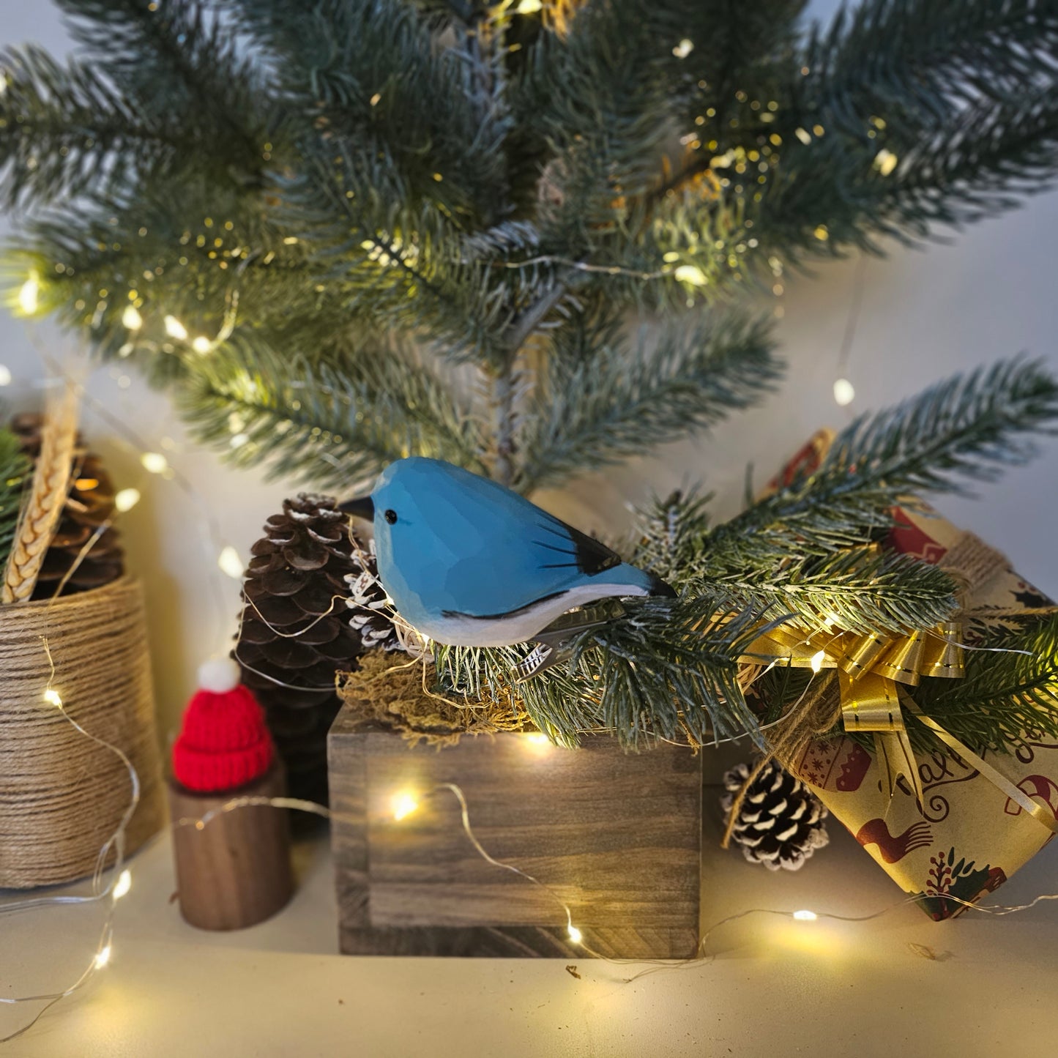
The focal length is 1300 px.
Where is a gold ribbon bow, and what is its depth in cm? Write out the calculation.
Position in the image: (870, 680)
Opposite edges: (772, 630), (915, 710)
Apparent size = √((915 − 772)² + (710 − 630)²) = 164 px
Real size ≈ 5.6 cm
Distance = focal length × real size ÷ apparent size = 1300 × 5.6 ÷ 164 = 44.4 cm
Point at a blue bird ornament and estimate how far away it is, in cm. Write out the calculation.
Position in the image: (484, 558)
Opposite edges: (344, 510), (674, 592)
Apparent size = √((674 − 344)² + (592 − 510)²) = 340 px
Real size ≈ 10.1 cm
Distance = focal length × real size ÷ apparent size = 1300 × 10.1 ÷ 340 = 38.6 cm
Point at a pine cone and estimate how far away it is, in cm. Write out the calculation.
Position in the image: (299, 630)
Opposite edges: (295, 796), (304, 493)
Apparent size = √((304 − 295)² + (796 − 493)²) = 303 px
Real size ≈ 11.0 cm
Distance = focal length × real size ÷ apparent size = 1300 × 11.0 ÷ 303 = 47.2 cm
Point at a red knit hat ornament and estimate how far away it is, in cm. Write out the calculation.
Position in the image: (221, 734)
Opposite edges: (216, 791), (228, 658)
Apparent size = √((228 − 216)² + (791 − 658)²) = 134 px
Real size ≈ 4.8 cm
Distance = focal length × real size ÷ apparent size = 1300 × 4.8 ÷ 134 = 46.6 cm
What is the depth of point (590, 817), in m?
0.438
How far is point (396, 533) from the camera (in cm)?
39.0
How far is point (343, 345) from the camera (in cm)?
54.1
